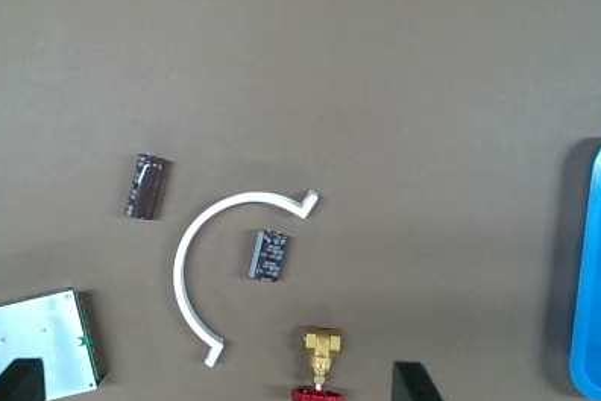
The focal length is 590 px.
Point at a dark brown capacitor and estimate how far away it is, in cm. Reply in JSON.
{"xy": [146, 186], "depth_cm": 57.4}
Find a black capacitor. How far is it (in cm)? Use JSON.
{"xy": [270, 254], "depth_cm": 58.3}
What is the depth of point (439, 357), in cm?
59.8
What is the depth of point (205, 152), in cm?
59.8
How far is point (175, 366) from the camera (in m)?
0.60
